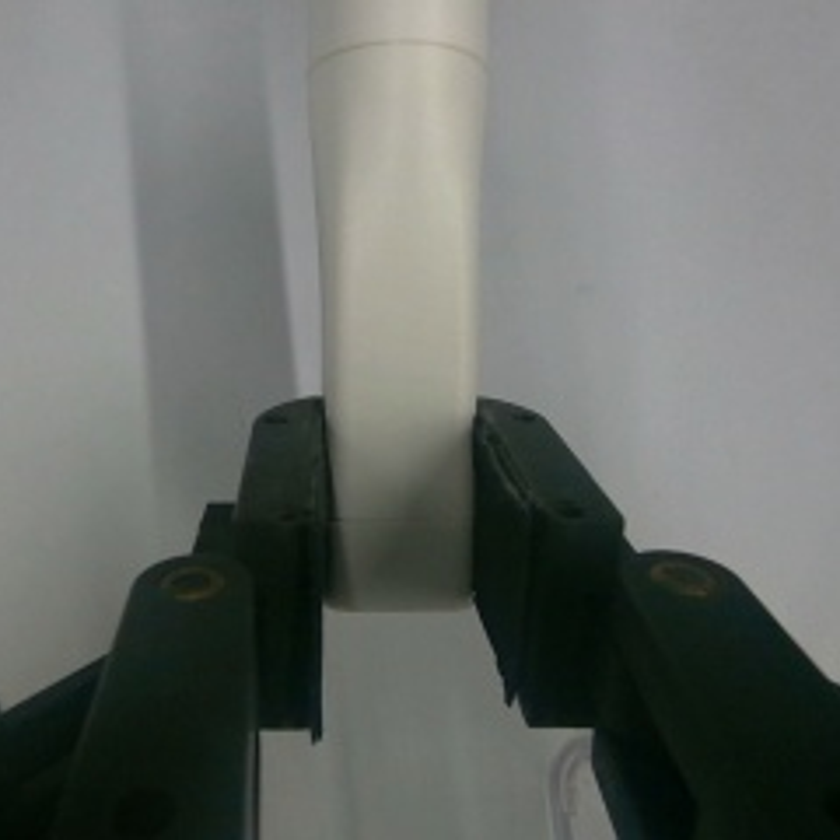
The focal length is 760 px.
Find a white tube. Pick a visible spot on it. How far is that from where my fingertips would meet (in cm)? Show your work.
Where the fingertips would meet: pixel (387, 463), depth ≈ 11.2 cm
White tube: pixel (397, 47), depth ≈ 8.8 cm
Forward = object depth - fingertip depth = 8.8 - 11.2 = -2.4 cm
Right of the fingertips ≈ -0.1 cm
Down from the fingertips ≈ -5.0 cm
Straight-line distance = √(forward² + right² + down²) = √((-2.4)² + (-0.1)² + (-5.0)²) = 5.5 cm
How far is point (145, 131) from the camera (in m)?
0.138
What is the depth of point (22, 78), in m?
0.133
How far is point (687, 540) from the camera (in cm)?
16.1
